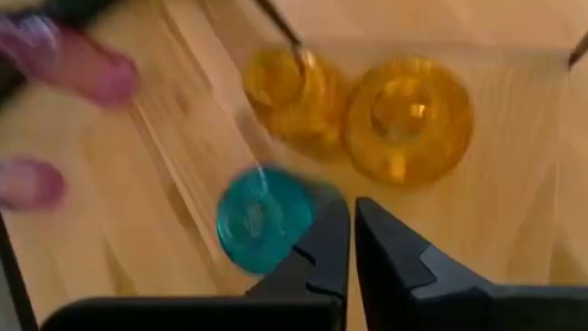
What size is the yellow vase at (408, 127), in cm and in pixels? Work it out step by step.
Real size ≈ 6.8 cm
Edge pixels: (400, 184), (419, 57)
Apparent size = sqrt((419 - 400)^2 + (184 - 57)^2) = 128 px
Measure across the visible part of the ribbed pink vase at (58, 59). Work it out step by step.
Real size ≈ 5.8 cm
Edge pixels: (48, 84), (72, 29)
Apparent size = sqrt((72 - 48)^2 + (84 - 29)^2) = 60 px
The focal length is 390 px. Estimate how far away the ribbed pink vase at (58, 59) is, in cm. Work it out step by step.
Distance = focal length * real size / apparent size = 390 * 5.8 / 60 = 37.7 cm
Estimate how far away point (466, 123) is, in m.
0.200
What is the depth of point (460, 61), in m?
0.281
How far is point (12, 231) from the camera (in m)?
0.456
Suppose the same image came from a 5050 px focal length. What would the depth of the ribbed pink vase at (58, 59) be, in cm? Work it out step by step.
Distance = focal length * real size / apparent size = 5050 * 5.8 / 60 = 488.2 cm
